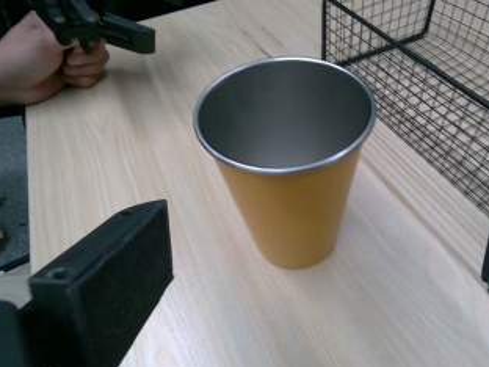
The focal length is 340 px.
Tell me if the cup is wider than 200 mm. Reply YES or NO.
NO.

please estimate depth for the cup
Answer in millimetres.
205

